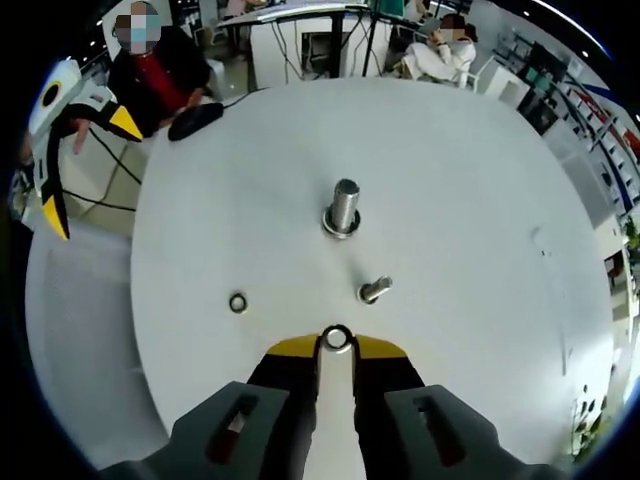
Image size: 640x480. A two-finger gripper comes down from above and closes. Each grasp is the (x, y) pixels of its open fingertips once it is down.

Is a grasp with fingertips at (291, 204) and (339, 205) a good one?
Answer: No

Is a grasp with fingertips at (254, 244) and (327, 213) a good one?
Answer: No

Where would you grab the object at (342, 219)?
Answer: [[319, 206], [366, 213]]

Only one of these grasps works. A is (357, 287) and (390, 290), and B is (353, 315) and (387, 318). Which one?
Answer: A

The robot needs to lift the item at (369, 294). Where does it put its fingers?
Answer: [[353, 287], [394, 290]]

